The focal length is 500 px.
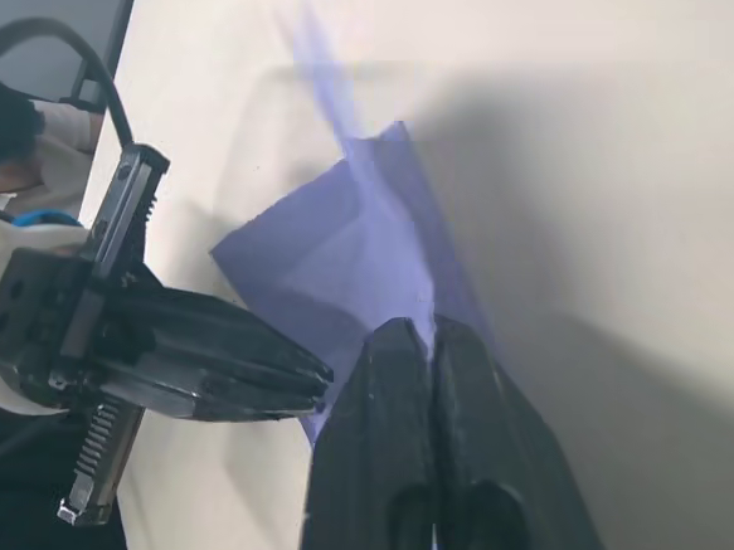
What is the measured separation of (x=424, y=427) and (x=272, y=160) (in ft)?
0.542

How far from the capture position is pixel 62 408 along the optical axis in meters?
0.152

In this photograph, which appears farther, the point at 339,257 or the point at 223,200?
the point at 223,200

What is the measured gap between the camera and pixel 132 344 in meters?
0.141

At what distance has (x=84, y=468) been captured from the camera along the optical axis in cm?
15.4

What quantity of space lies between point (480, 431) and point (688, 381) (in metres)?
0.038

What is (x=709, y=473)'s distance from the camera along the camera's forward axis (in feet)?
0.237

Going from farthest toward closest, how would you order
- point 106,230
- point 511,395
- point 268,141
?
point 268,141, point 106,230, point 511,395

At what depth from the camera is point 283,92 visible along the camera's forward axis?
214mm

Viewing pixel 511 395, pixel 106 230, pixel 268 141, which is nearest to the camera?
pixel 511 395

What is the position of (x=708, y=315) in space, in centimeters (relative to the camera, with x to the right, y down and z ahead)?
(5.3, 0.6, 7.6)

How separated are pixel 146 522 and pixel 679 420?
9.56 inches

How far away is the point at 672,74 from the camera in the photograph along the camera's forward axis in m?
0.084

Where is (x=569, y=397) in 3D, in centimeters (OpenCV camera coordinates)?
(3.6, 2.2, 8.8)

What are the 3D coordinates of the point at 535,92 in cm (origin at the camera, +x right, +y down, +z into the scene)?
(3.6, -3.9, 10.4)

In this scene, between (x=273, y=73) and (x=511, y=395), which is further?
(x=273, y=73)

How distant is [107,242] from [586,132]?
13.7 centimetres

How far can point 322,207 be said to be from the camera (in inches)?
5.61

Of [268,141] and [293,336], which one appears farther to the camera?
[268,141]

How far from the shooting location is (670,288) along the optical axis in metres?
0.080

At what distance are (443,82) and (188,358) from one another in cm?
9.8

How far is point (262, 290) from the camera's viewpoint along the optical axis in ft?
0.519

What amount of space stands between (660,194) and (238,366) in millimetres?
97
